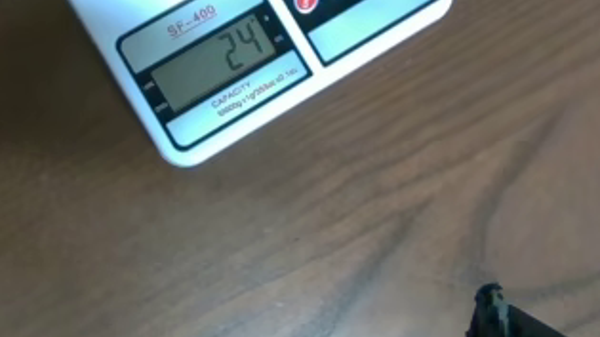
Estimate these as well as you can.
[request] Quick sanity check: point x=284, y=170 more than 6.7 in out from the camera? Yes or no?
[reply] yes
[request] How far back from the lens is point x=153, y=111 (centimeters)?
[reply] Approximately 25.4 cm.
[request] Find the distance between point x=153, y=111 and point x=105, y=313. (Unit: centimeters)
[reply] It's about 8.8 cm.
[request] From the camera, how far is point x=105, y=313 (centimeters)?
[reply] It's about 25.8 cm away.
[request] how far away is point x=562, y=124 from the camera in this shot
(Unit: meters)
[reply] Around 0.312 m.
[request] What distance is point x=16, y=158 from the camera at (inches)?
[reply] It's about 10.1 in away.
